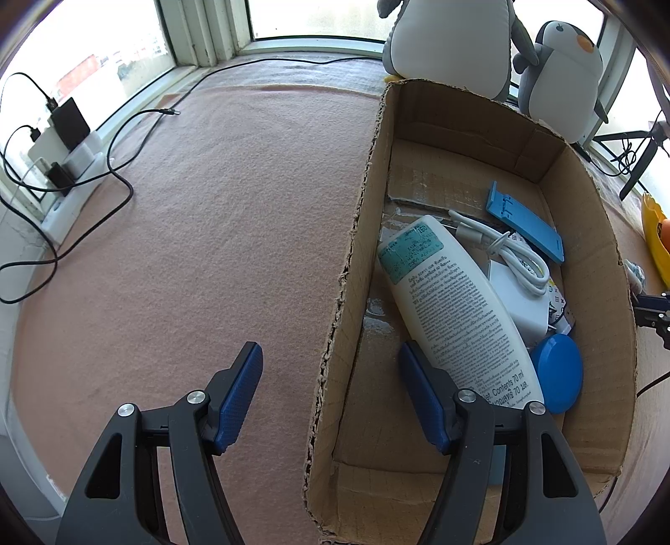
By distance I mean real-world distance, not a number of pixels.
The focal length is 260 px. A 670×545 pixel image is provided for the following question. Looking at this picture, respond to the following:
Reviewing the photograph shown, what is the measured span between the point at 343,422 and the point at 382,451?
2.6cm

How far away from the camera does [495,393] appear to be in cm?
8.5

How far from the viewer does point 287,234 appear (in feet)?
0.529

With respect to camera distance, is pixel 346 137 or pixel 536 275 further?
pixel 346 137

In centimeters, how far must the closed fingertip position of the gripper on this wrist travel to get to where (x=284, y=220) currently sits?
8.6

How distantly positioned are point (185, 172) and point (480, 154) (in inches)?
10.45

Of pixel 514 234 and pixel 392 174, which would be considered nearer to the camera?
pixel 514 234

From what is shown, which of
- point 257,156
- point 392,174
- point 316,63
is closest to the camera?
point 392,174

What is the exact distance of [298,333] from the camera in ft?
0.445

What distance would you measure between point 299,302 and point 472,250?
4.13 inches

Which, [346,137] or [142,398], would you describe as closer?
[142,398]

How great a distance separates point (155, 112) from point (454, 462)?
468mm

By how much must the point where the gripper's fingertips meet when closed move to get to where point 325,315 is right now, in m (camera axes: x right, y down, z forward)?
(-0.002, -0.015, 0.009)

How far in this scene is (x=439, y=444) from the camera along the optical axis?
0.204 feet

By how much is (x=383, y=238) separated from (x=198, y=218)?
13.2cm

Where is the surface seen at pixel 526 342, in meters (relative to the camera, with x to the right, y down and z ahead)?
(0.110, 0.036, 0.111)

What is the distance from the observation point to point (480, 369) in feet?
0.298

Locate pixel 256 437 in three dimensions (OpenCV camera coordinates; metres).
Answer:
(-0.038, 0.083, 0.113)

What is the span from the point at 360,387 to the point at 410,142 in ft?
0.637

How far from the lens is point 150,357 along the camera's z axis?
128 millimetres

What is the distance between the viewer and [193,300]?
0.472 ft

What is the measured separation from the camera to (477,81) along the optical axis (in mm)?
211

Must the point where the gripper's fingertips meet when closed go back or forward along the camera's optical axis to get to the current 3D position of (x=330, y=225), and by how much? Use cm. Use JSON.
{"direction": "forward", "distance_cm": 3.3}

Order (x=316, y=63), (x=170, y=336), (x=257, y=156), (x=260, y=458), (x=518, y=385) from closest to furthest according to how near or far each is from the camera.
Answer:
(x=518, y=385), (x=260, y=458), (x=170, y=336), (x=257, y=156), (x=316, y=63)

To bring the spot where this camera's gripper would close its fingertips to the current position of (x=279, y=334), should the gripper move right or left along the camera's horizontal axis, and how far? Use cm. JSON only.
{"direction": "left", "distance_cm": 2.7}

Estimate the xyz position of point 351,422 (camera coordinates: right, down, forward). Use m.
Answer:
(0.011, 0.070, 0.112)

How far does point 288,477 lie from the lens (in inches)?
4.08
